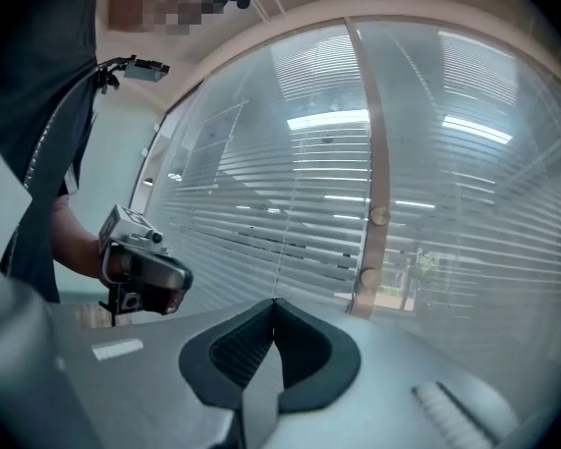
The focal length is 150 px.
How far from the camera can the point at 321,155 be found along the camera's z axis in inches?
12.68

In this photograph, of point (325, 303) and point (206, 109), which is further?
point (206, 109)

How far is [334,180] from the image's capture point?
11.60 inches

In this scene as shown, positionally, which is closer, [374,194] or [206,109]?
[374,194]

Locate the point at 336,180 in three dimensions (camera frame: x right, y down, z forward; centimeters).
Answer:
(11.6, -9.2, 29.3)

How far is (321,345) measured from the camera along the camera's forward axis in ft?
0.206

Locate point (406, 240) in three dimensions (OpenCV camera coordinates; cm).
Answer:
(20.7, 2.5, 20.1)

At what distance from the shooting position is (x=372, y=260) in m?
0.218

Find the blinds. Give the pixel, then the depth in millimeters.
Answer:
(288, 216), 332 millimeters

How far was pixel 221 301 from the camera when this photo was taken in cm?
36.2

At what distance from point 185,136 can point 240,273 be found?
2.907 feet

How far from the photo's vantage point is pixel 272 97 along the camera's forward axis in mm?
445

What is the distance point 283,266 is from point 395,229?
225 mm

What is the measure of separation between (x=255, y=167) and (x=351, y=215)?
28.6 cm

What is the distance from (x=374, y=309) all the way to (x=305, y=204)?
24.0 centimetres

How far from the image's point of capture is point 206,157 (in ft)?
1.778

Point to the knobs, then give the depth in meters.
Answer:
(380,216), 0.226 meters

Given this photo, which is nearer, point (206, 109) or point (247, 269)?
point (247, 269)

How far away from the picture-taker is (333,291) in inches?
9.72
